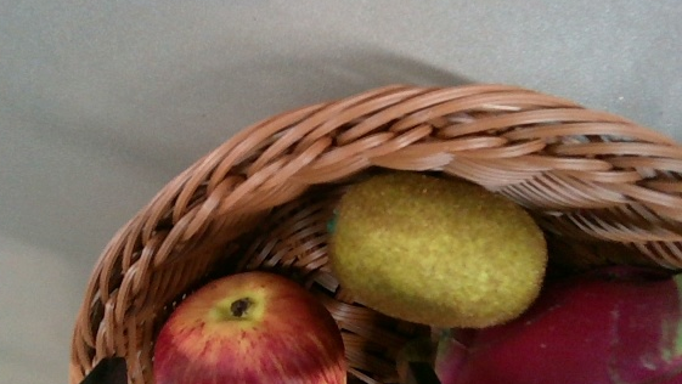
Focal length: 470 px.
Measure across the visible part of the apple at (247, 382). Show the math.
Actual size ≈ 6.5 cm
Edge pixels: (151, 382), (345, 382)
Apparent size = 345 - 151 = 194 px
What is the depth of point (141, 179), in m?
0.197
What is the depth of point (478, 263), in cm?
12.6
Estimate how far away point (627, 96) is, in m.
0.167
